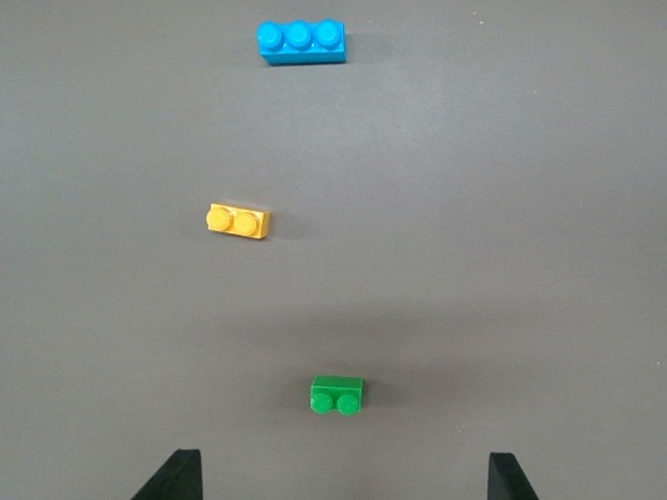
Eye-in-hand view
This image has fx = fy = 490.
The green two-stud brick is on the left or the right of the end effector? Answer in a sentence.
The answer is left.
Along the gripper's pointing direction, would the green two-stud brick lie beyond a 7in advance? (yes/no)
yes
